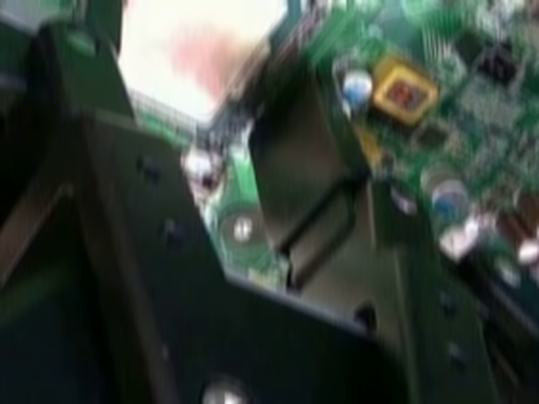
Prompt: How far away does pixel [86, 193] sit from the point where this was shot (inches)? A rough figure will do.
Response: 3

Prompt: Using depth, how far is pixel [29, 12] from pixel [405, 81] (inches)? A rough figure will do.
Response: 3

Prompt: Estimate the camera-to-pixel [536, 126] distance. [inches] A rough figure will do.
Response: 7

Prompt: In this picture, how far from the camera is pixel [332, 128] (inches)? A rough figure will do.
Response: 5

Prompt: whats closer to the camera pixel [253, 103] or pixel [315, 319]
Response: pixel [315, 319]

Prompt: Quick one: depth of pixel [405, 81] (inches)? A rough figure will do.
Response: 6

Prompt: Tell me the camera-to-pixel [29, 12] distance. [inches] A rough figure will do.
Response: 5

